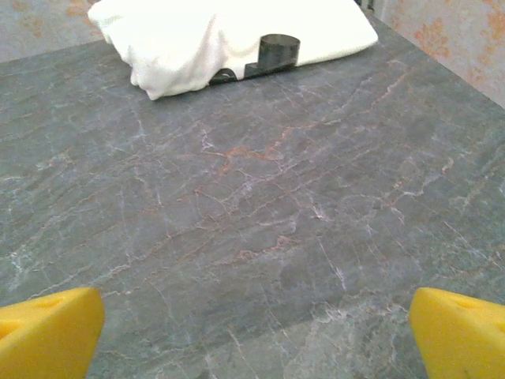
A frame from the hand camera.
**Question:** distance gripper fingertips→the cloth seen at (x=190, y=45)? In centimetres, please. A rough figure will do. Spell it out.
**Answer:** twenty-three centimetres

